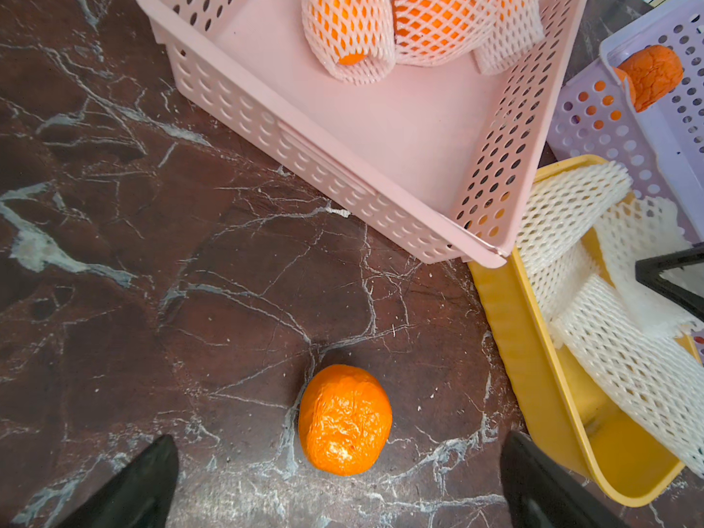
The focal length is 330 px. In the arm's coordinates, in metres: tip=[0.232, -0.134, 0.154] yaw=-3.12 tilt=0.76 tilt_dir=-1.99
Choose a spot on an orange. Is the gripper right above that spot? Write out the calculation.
Orange: at (344, 417)
Going straight down, the gripper lands at: (260, 382)
Offset right in the picture ≈ 0.046 m
Offset up in the picture ≈ -0.017 m
Picture right, in the arm's axes = (cos(yaw), sin(yaw)) = (cos(-3.12), sin(-3.12)) = (-1.000, -0.022)
Picture up, in the arm's axes = (-sin(yaw), cos(yaw)) = (0.022, -1.000)
Move = offset right × picture right + offset up × picture up = 0.046 × (-1.000, -0.022) + (-0.017) × (0.022, -1.000) = (-0.046, 0.016) m
Goal = tip + move = (0.232, -0.134) + (-0.046, 0.016) = (0.186, -0.118) m
Length of the move = √((-0.046)² + 0.016²) = 0.049 m
Lined up (within 0.02 m)? 0.049 ≥ 0.02, so no
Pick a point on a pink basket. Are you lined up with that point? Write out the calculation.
Pink basket: at (422, 146)
Going straight down, the gripper lands at: (260, 382)
Offset right in the picture ≈ 0.139 m
Offset up in the picture ≈ 0.190 m
Picture right, in the arm's axes = (cos(yaw), sin(yaw)) = (cos(-3.12), sin(-3.12)) = (-1.000, -0.022)
Picture up, in the arm's axes = (-sin(yaw), cos(yaw)) = (0.022, -1.000)
Move = offset right × picture right + offset up × picture up = 0.139 × (-1.000, -0.022) + 0.190 × (0.022, -1.000) = (-0.135, -0.193) m
Goal = tip + move = (0.232, -0.134) + (-0.135, -0.193) = (0.097, -0.327) m
Length of the move = √((-0.135)² + (-0.193)²) = 0.236 m
Lined up (within 0.02 m)? 0.236 ≥ 0.02, so no
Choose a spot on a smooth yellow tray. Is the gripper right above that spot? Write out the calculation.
Smooth yellow tray: at (606, 457)
Going straight down, the gripper lands at: (260, 382)
Offset right in the picture ≈ 0.289 m
Offset up in the picture ≈ -0.069 m
Picture right, in the arm's axes = (cos(yaw), sin(yaw)) = (cos(-3.12), sin(-3.12)) = (-1.000, -0.022)
Picture up, in the arm's axes = (-sin(yaw), cos(yaw)) = (0.022, -1.000)
Move = offset right × picture right + offset up × picture up = 0.289 × (-1.000, -0.022) + (-0.069) × (0.022, -1.000) = (-0.291, 0.063) m
Goal = tip + move = (0.232, -0.134) + (-0.291, 0.063) = (-0.059, -0.071) m
Length of the move = √((-0.291)² + 0.063²) = 0.298 m
Lined up (within 0.02 m)? 0.298 ≥ 0.02, so no
